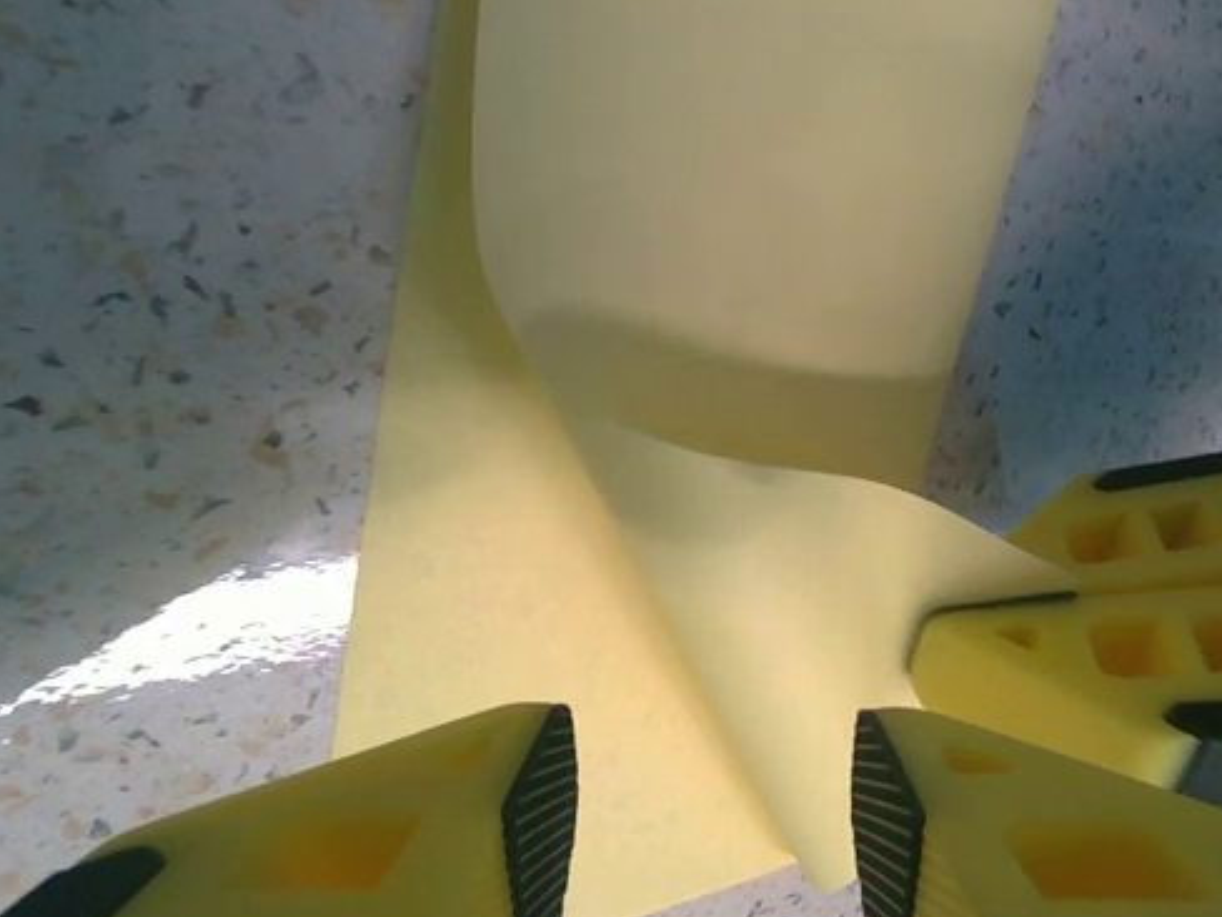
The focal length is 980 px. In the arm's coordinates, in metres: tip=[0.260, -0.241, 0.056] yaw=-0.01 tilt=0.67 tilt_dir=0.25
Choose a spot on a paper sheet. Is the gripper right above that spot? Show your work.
Paper sheet: at (759, 23)
Going straight down, the gripper lands at: (501, 563)
Gap right in the image: about 0.041 m
Gap up in the image: about 0.067 m
Image right, in the arm's axes = (cos(yaw), sin(yaw)) = (cos(-0.01), sin(-0.01)) = (1.000, -0.010)
Image up, in the arm's axes = (-sin(yaw), cos(yaw)) = (0.010, 1.000)
Move = gap right * image right + gap up * image up = 0.041 * (1.000, -0.010) + 0.067 * (0.010, 1.000) = (0.042, 0.067) m
Goal = tip + move = (0.260, -0.241) + (0.042, 0.067) = (0.302, -0.174) m
Length of the move = sqrt(0.042^2 + 0.067^2) = 0.079 m
Lined up (within 0.02 m)? 0.079 >= 0.02, so no
